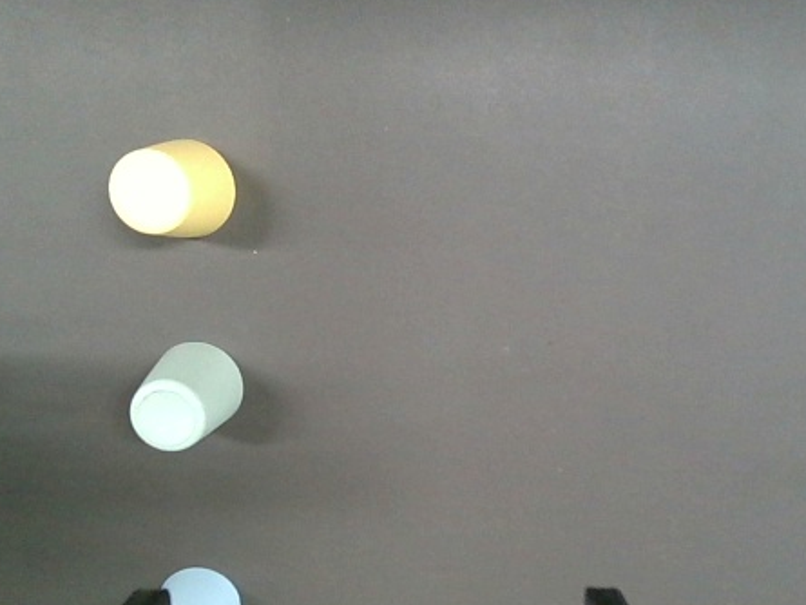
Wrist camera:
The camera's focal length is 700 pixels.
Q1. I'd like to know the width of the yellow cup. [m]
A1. 0.065 m.

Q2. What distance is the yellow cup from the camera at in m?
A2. 0.473 m.

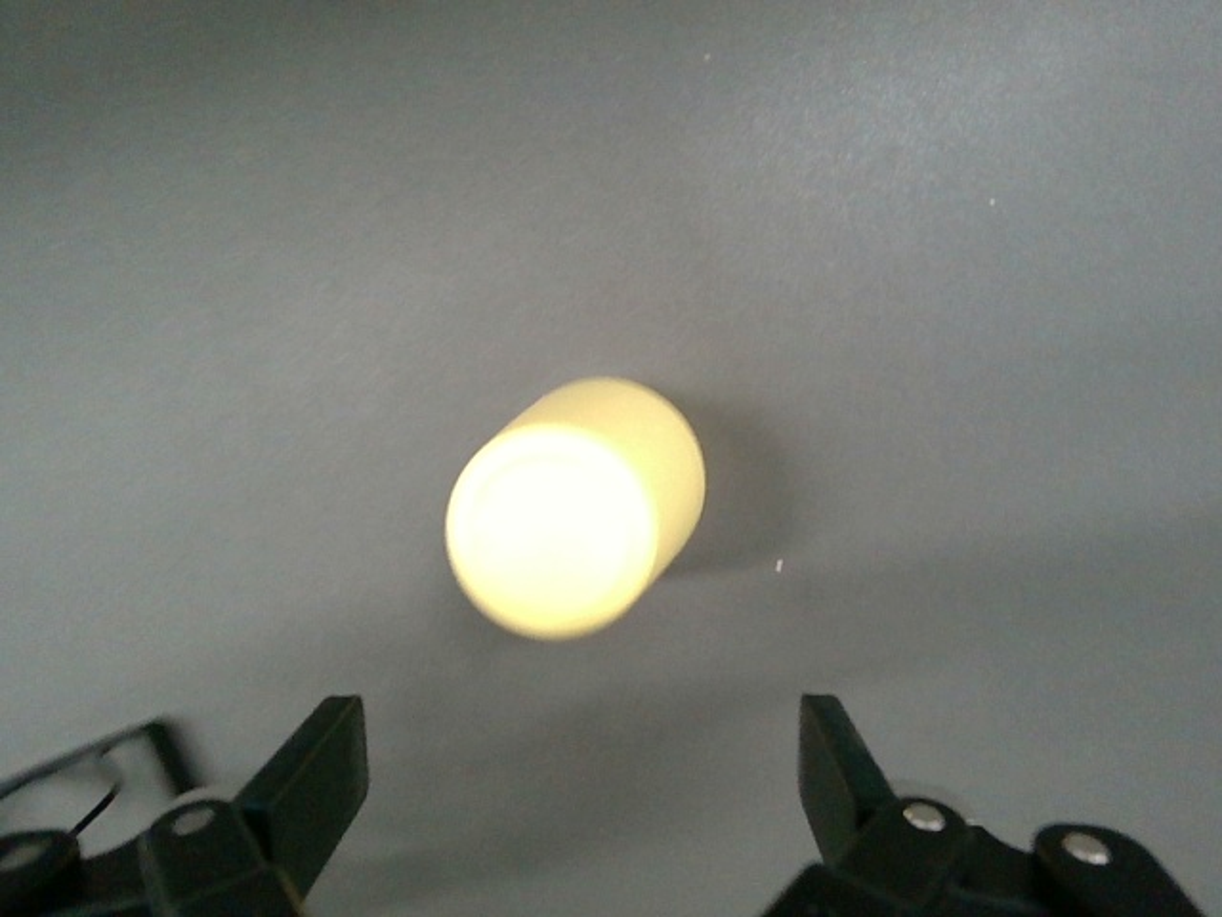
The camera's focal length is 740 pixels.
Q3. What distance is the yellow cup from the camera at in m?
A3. 0.185 m.

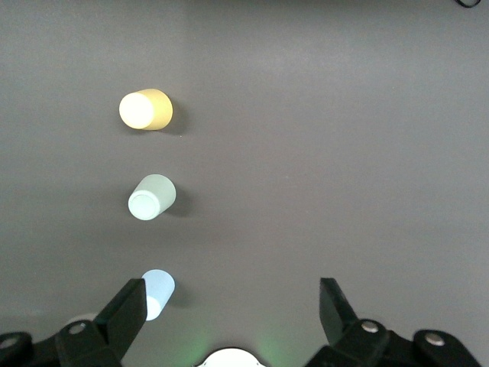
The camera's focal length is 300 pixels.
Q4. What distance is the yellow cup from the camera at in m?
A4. 0.473 m.

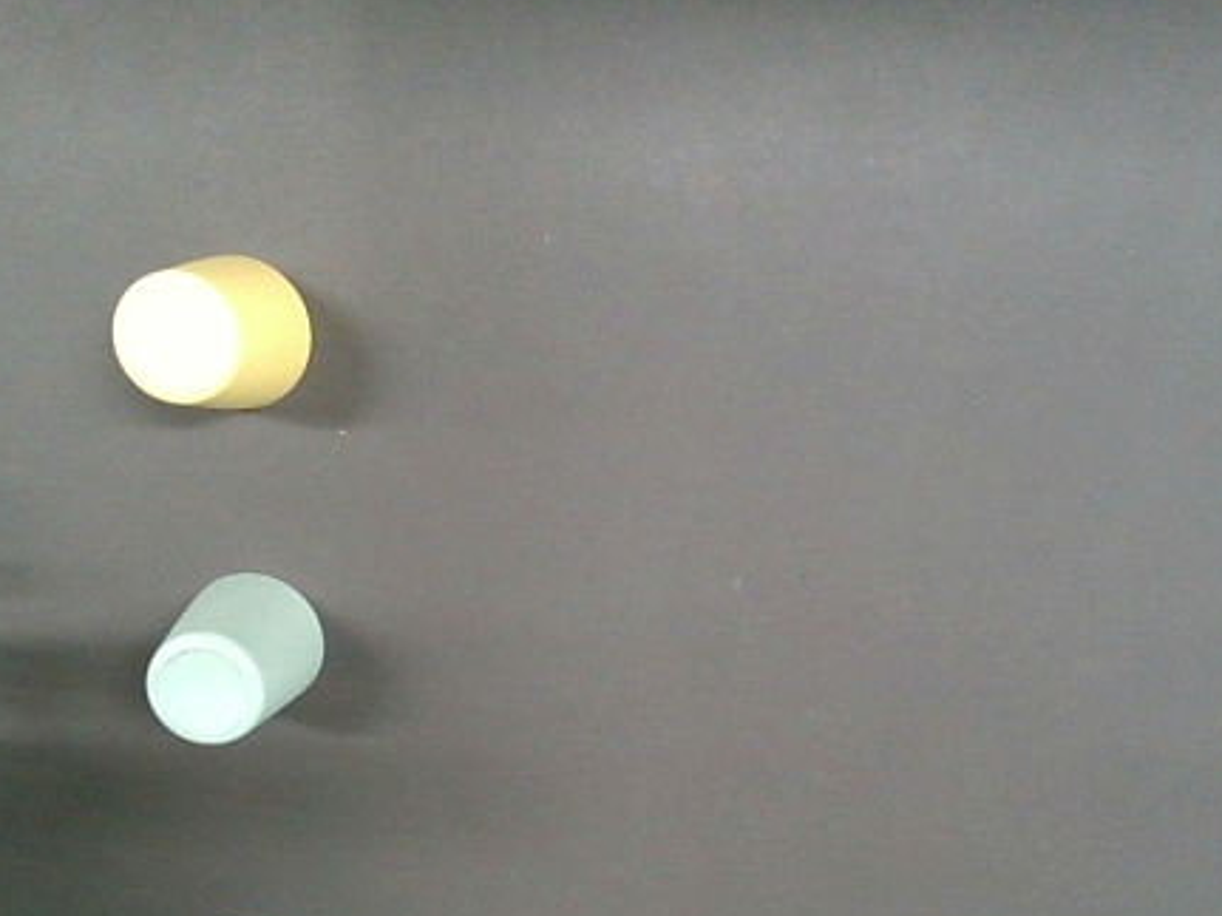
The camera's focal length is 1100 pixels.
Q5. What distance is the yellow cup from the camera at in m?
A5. 0.470 m.

